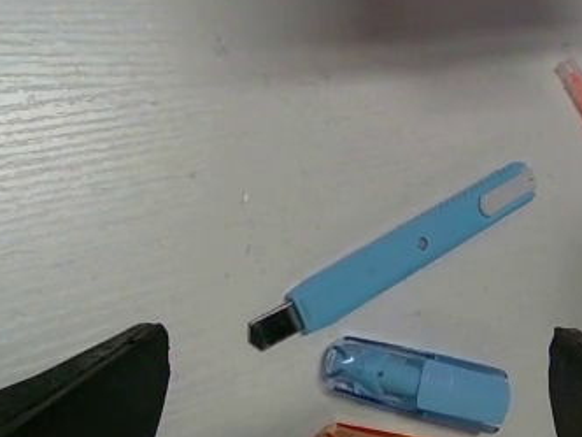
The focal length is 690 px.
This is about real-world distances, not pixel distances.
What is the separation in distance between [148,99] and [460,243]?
0.129 metres

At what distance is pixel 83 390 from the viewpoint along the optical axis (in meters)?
0.113

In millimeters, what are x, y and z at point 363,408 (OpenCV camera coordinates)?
(27, 70, 249)

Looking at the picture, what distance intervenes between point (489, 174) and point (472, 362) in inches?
3.20

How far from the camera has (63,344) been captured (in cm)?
20.5

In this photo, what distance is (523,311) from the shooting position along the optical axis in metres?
0.294

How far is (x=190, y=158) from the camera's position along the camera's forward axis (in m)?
0.229

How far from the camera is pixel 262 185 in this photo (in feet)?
0.789

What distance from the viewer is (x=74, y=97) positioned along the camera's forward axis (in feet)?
0.703

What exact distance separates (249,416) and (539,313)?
0.477ft

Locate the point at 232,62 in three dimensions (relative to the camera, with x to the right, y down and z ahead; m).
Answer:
(-0.019, -0.052, 0.240)

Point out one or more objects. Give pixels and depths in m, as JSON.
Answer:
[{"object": "blue pen", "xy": [397, 255], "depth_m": 0.256}]

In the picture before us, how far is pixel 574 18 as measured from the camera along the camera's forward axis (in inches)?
13.00

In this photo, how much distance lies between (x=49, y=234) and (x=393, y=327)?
0.412 ft

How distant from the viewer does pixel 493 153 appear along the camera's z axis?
294 mm

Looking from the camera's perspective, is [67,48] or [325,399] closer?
[67,48]

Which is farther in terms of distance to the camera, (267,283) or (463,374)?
(463,374)

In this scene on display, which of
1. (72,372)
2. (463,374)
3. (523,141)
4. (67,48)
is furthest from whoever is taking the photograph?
(523,141)
